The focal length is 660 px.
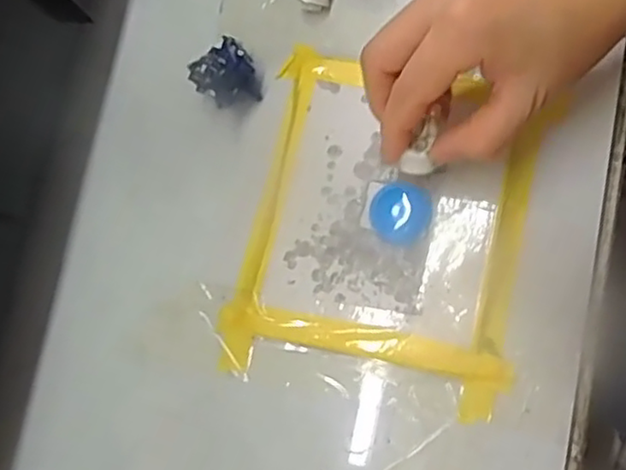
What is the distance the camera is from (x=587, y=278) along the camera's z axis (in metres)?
0.31

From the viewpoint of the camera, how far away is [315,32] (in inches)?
14.43

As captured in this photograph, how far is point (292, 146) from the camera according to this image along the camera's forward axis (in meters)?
0.35

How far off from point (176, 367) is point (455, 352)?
13.9 cm

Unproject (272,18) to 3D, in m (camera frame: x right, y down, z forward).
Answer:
(-0.022, -0.122, 0.375)

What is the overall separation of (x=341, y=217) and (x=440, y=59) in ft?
0.33

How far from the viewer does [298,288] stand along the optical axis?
0.33 metres

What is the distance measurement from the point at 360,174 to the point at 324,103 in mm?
44

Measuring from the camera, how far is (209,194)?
0.36 metres

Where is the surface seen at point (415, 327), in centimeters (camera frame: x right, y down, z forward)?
(4.9, 4.4, 31.3)

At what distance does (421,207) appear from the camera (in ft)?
1.06

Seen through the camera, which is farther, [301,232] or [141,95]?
[141,95]

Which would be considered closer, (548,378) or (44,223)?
(548,378)

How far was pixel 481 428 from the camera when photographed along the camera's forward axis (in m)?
0.30

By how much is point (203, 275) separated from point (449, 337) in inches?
5.10

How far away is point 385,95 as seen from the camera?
28.3cm

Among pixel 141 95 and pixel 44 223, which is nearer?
pixel 141 95

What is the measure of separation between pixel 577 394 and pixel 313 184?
0.17 meters

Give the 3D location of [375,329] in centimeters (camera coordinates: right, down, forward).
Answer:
(3.1, 4.5, 31.8)

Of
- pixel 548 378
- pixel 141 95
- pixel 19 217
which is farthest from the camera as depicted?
pixel 19 217

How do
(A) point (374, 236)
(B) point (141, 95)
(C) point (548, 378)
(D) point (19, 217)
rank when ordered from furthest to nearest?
(D) point (19, 217)
(B) point (141, 95)
(A) point (374, 236)
(C) point (548, 378)

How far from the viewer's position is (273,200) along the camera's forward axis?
1.142 ft

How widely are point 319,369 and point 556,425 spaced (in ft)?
0.37
